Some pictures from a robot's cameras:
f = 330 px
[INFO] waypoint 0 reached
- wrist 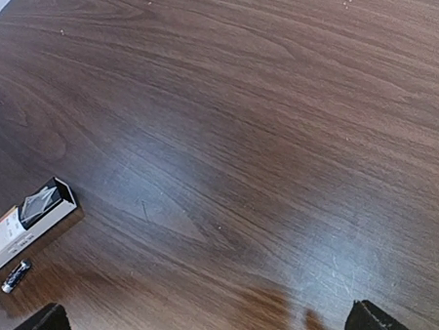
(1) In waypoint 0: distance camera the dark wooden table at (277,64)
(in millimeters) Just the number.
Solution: 300
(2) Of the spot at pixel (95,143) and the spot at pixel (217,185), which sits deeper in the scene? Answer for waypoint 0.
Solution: spot at pixel (95,143)
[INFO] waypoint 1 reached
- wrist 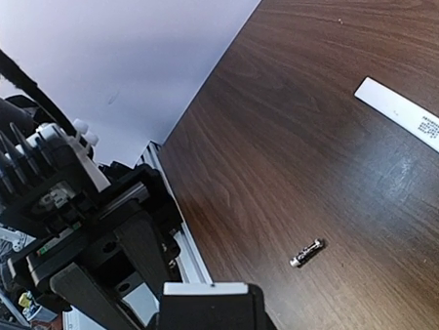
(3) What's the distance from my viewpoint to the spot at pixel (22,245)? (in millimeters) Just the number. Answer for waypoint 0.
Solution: 279
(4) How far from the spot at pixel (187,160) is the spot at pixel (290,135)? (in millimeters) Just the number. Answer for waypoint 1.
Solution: 248
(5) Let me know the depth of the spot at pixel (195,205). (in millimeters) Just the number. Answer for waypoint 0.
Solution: 265
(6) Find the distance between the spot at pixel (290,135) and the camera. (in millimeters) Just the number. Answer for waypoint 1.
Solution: 444
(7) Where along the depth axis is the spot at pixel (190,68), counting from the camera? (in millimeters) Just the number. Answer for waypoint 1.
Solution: 728
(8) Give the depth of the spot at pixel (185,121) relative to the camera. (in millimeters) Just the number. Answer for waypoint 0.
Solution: 300
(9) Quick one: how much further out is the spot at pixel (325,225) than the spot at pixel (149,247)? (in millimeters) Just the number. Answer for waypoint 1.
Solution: 190
